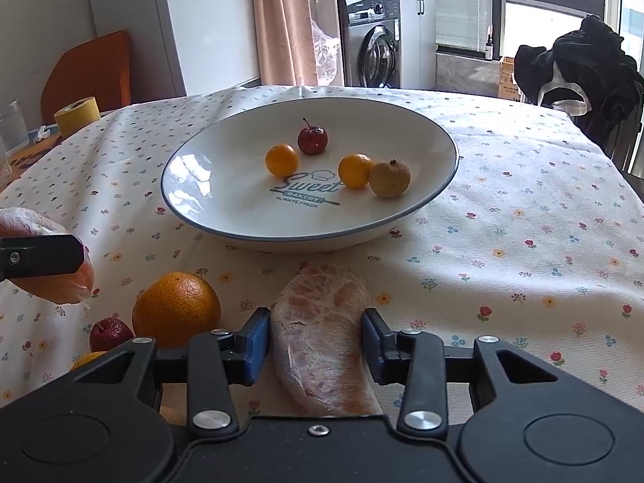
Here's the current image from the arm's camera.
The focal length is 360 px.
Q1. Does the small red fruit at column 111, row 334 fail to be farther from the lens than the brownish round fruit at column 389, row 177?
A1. yes

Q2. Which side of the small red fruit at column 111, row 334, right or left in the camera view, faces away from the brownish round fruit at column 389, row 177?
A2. left

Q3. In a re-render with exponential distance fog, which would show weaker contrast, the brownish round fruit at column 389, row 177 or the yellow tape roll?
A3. the yellow tape roll

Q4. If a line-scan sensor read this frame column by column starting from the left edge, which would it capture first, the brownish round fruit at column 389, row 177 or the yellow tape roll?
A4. the yellow tape roll

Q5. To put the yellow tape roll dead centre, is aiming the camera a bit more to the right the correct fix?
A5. no

